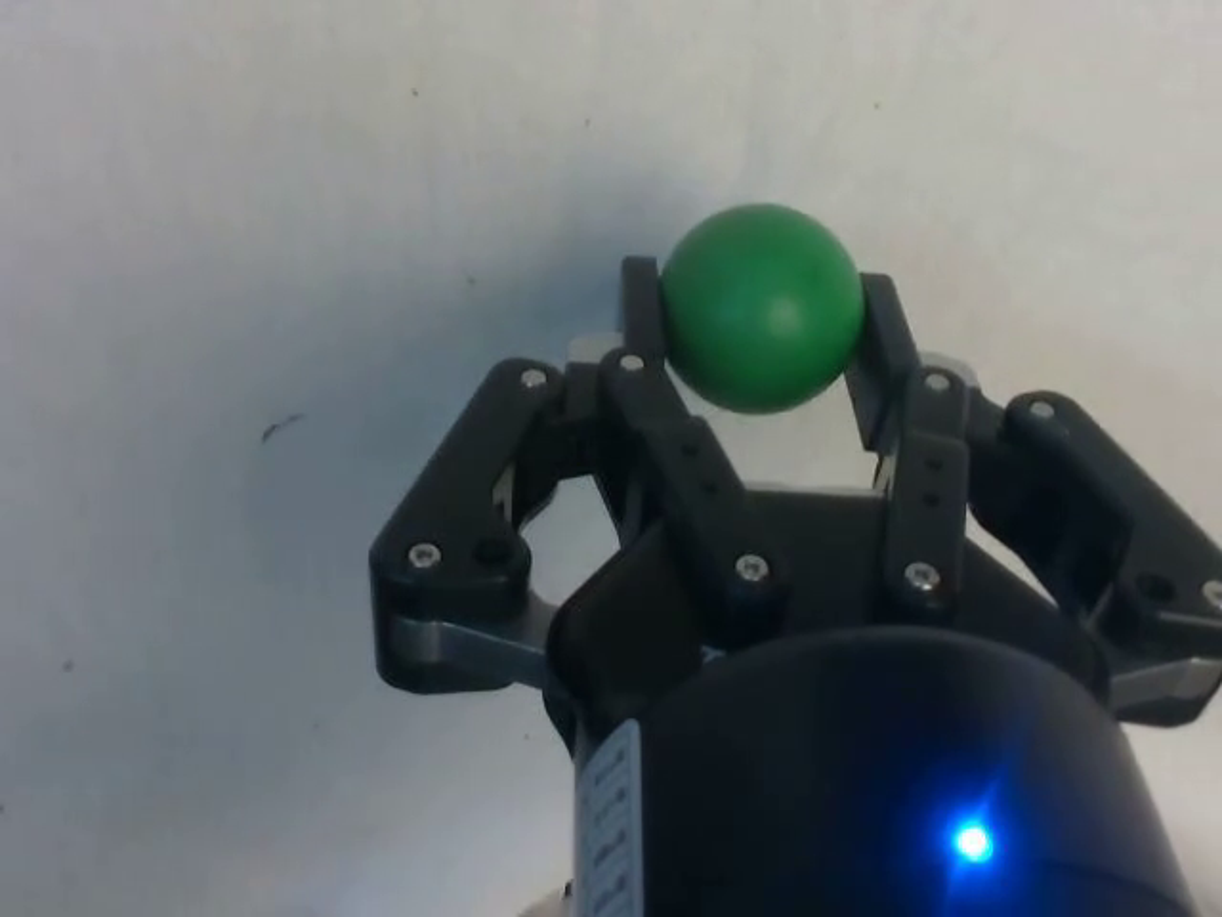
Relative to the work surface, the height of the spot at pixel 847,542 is 7.0 in.
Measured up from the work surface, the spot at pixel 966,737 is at 8.6 in.
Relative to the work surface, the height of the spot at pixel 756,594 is 7.6 in.
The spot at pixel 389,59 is 0.0 in above the work surface.
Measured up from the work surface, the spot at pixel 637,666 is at 7.8 in.
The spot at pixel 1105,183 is 0.0 in above the work surface.
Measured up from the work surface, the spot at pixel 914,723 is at 8.5 in.
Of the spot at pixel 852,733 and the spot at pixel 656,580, the spot at pixel 852,733 is higher.
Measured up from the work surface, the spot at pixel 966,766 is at 8.7 in.
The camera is 11.6 in above the work surface.
